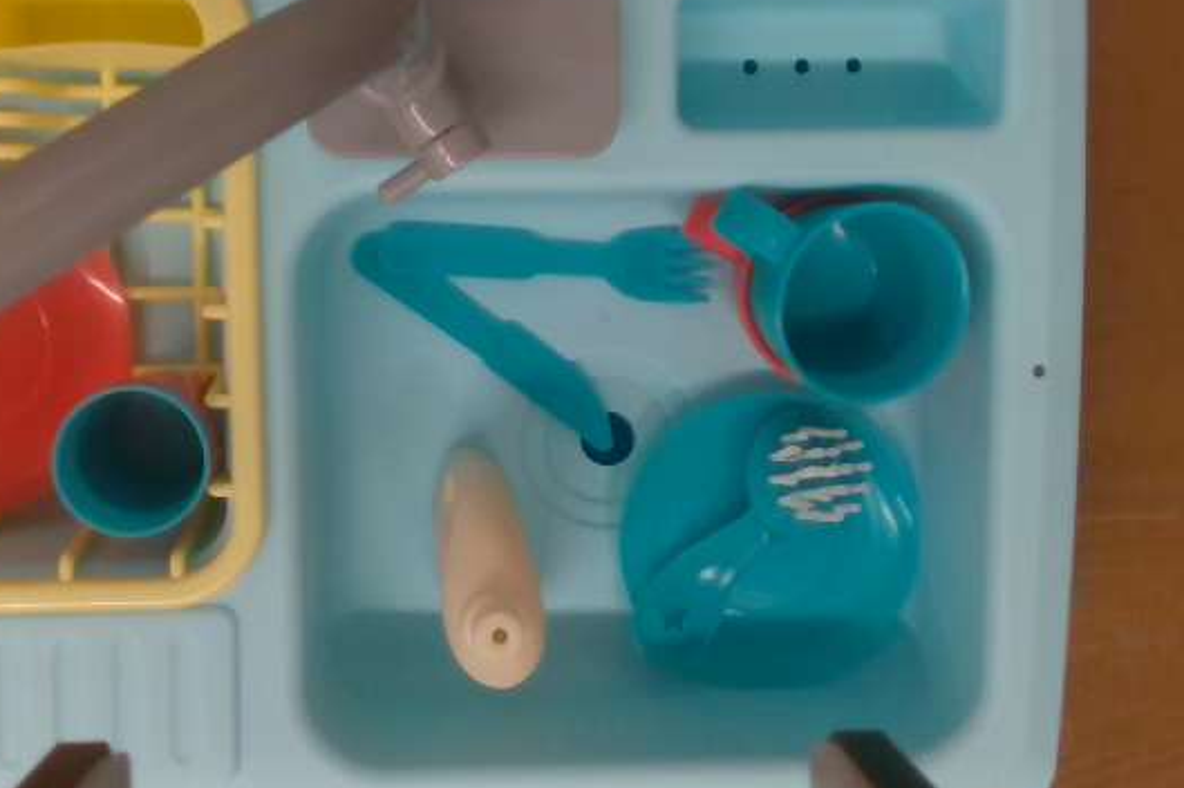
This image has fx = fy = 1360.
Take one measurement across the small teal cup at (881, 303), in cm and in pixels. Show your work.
Physical size ≈ 6.2 cm
Endpoints: (750, 294), (968, 310)
Apparent size = √((968 − 750)² + (310 − 294)²) = 219 px
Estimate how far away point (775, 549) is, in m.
0.443
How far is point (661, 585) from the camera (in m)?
0.445
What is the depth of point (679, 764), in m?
0.406
